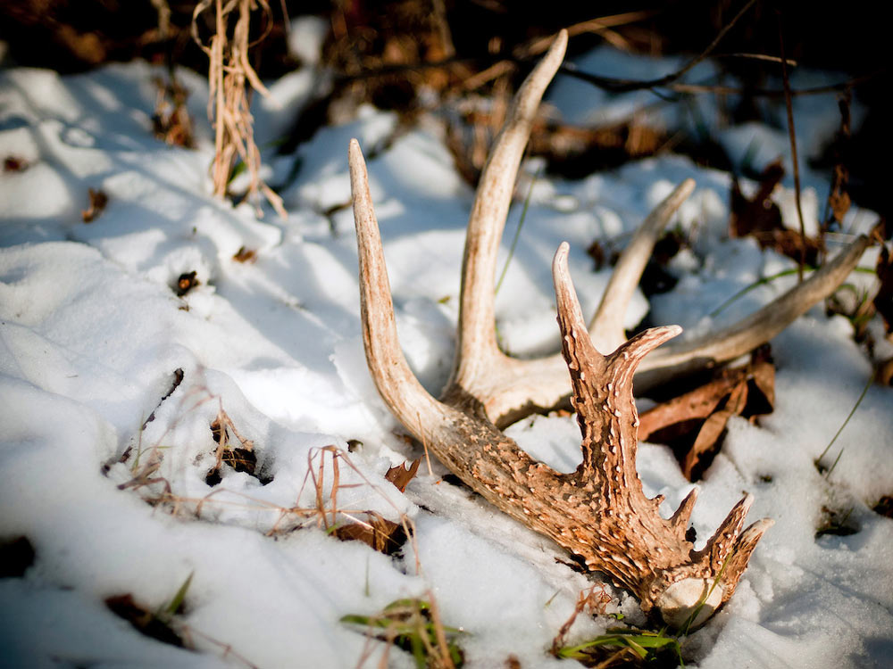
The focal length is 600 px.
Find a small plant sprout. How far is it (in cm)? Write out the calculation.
Pixel: (841, 430)
Edge pixels: (821, 470), (874, 372)
Span in pixels = √((874 - 821)² + (470 - 372)²) = 111 px
True span ≈ 5.9 cm
Depth = focal length · true span / span in pixels = 600 · 5.9 / 111 = 31.9 cm
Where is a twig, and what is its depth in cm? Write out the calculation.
Pixel: (794, 161)
Edge pixels: (780, 14), (802, 282)
Span in pixels = √((802 - 780)² + (282 - 14)²) = 269 px
True span ≈ 15.1 cm
Depth = focal length · true span / span in pixels = 600 · 15.1 / 269 = 33.7 cm
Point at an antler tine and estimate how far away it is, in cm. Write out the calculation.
Pixel: (493, 225)
Edge pixels: (458, 385), (563, 29)
Span in pixels = √((563 - 458)² + (385 - 29)²) = 371 px
True span ≈ 19.0 cm
Depth = focal length · true span / span in pixels = 600 · 19.0 / 371 = 30.7 cm
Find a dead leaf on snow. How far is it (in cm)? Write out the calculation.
Pixel: (709, 413)
Edge pixels: (664, 443), (773, 370)
Span in pixels = √((773 - 664)² + (443 - 370)²) = 131 px
True span ≈ 7.0 cm
Depth = focal length · true span / span in pixels = 600 · 7.0 / 131 = 32.1 cm
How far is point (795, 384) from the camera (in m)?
0.34
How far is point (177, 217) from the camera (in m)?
0.36
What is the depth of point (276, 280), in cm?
36.2
